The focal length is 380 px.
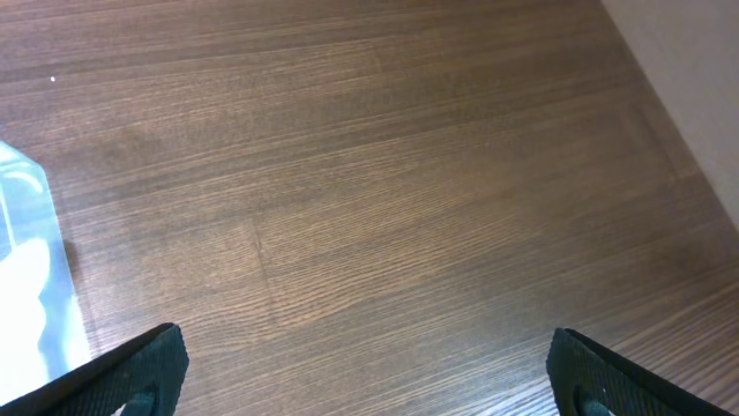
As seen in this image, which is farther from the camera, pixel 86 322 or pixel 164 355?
pixel 86 322

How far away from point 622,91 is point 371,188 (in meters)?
0.34

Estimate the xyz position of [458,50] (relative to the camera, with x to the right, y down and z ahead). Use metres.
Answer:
(0.104, -0.175, 0.419)

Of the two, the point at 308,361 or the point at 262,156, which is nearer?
the point at 308,361

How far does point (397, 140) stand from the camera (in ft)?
1.23

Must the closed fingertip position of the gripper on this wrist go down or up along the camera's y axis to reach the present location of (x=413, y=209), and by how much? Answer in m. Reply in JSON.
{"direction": "up", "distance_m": 0.032}

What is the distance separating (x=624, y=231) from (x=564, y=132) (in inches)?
4.80

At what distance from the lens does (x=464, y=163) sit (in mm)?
379

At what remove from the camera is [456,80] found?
40.6 cm

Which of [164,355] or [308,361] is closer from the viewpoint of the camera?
[164,355]

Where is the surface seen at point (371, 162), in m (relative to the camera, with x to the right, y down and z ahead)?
(0.005, -0.043, 0.362)

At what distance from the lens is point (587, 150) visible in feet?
1.34

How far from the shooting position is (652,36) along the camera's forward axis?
441 millimetres

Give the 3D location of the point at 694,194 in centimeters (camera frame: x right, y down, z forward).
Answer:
(36.9, -1.3, 41.7)

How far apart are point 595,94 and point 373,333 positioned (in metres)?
0.37

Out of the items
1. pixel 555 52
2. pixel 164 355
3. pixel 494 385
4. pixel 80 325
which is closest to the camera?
pixel 164 355

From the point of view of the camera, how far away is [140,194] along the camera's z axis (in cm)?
31.9

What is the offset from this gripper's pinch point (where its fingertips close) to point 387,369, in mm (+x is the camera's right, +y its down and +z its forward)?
(18, 101, 218)

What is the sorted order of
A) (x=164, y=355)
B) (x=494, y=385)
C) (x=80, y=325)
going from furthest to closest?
(x=494, y=385)
(x=80, y=325)
(x=164, y=355)

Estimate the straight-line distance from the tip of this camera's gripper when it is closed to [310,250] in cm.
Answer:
24.0

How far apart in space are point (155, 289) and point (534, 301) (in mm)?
333

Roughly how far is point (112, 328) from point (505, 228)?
1.149ft

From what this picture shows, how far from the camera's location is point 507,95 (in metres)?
0.41

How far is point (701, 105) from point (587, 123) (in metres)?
0.13

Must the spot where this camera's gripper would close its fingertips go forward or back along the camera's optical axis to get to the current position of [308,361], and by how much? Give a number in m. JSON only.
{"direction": "forward", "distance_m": 0.210}

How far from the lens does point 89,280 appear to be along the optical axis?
29.5cm

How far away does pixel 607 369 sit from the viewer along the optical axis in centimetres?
7.2
